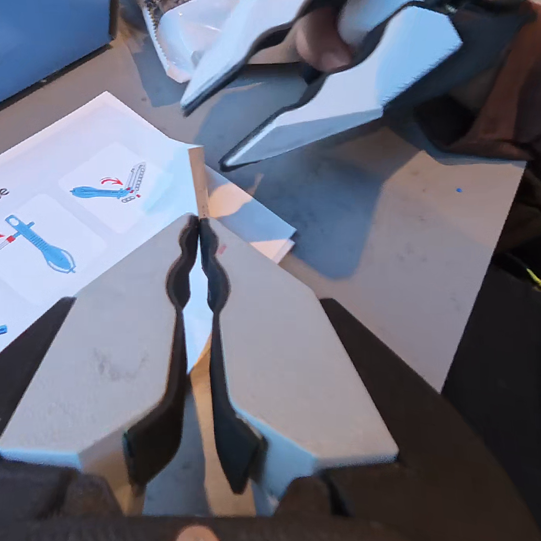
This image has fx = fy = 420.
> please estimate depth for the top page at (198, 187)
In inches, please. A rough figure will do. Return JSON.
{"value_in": 6}
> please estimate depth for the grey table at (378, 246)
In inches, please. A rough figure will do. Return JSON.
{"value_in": 9}
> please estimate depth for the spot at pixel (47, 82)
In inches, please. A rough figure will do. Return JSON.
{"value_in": 8}
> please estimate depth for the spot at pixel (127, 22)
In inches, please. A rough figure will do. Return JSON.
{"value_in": 10}
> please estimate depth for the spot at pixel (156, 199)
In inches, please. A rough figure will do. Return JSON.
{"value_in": 8}
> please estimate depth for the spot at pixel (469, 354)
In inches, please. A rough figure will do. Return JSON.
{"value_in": 13}
